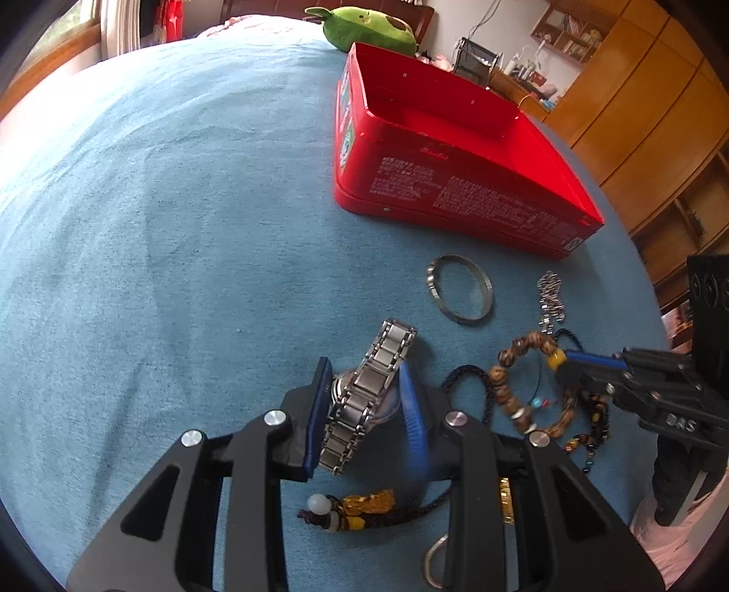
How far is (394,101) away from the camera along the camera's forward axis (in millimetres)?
289

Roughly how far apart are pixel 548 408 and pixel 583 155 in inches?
79.83

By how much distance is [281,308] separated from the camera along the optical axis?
13.4 cm

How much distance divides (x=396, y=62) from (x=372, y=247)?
0.260m

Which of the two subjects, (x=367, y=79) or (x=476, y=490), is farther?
(x=367, y=79)

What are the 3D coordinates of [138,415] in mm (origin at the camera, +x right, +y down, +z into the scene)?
(-103, 53, 88)

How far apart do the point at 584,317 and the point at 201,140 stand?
1.271 ft

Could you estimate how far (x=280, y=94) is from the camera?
0.749 feet

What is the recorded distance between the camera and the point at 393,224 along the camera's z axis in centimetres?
18.4

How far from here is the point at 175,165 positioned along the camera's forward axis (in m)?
0.150

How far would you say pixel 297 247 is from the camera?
0.498ft

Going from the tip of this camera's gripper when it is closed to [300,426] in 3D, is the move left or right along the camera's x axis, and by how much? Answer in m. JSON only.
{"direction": "left", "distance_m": 0.020}

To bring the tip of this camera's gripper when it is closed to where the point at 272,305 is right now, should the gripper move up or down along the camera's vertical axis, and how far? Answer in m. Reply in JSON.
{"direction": "up", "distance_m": 0.031}

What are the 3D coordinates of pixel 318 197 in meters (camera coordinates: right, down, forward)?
(-0.031, -0.067, 0.175)

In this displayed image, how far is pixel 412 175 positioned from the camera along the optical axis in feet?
0.496

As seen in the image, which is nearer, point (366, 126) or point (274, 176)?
point (366, 126)

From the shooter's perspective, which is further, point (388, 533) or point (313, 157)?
point (313, 157)

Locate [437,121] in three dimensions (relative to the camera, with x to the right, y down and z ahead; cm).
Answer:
(9.2, -22.9, 30.0)

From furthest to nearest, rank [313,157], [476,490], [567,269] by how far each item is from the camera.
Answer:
[567,269] → [313,157] → [476,490]

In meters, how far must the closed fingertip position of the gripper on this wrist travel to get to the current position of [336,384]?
0.017

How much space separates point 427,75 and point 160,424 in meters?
0.407

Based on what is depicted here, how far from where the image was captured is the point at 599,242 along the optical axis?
332 mm

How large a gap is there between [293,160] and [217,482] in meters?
0.199

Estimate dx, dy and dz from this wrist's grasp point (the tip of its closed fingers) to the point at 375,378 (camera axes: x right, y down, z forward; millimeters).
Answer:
(5, 0, -13)

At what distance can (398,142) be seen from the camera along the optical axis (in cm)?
13.0

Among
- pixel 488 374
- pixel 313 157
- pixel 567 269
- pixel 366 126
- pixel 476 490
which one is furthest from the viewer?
pixel 567 269

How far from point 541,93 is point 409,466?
120.45 inches
